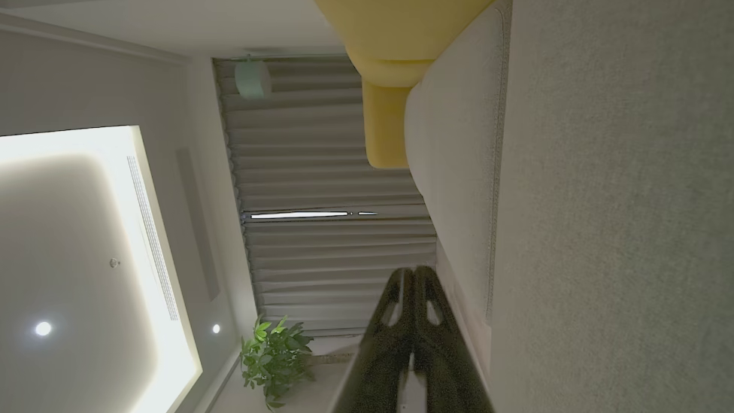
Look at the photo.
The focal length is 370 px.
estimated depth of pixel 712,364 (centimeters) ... 12
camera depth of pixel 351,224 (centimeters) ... 392
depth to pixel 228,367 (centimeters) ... 384
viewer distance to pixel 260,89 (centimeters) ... 317
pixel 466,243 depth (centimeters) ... 67
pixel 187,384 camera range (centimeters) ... 304
